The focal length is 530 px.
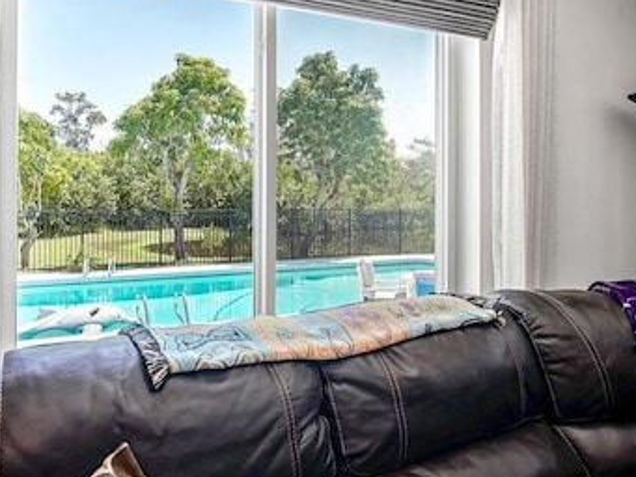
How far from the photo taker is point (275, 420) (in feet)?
3.87

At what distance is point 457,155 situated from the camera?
2.72 metres

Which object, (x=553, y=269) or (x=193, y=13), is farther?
(x=553, y=269)

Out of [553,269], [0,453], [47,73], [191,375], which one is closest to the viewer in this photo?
[0,453]

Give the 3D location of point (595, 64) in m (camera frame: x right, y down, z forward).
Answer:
(1.41, -0.92, 2.98)

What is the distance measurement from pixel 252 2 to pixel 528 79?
4.42 feet

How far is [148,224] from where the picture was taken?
192 centimetres

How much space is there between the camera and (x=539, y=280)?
2.69m

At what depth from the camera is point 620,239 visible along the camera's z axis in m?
3.16

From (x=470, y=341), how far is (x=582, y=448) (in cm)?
47

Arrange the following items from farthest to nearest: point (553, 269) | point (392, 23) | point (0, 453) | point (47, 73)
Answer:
point (553, 269)
point (392, 23)
point (47, 73)
point (0, 453)

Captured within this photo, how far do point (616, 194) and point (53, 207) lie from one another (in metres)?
2.84

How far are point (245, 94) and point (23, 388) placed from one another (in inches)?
57.7

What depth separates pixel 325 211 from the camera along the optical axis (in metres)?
2.33

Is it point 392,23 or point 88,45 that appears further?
point 392,23

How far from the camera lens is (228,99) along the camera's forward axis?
6.75 feet

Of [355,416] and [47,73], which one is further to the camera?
[47,73]

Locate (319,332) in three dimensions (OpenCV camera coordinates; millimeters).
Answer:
(-7, 239, 1402)

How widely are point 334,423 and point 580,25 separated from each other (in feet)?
8.40

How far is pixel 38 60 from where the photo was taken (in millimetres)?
1653

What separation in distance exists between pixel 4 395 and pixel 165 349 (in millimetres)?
337

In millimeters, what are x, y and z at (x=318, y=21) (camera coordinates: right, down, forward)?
(-11, -936, 2238)

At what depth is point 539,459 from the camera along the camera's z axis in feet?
5.25
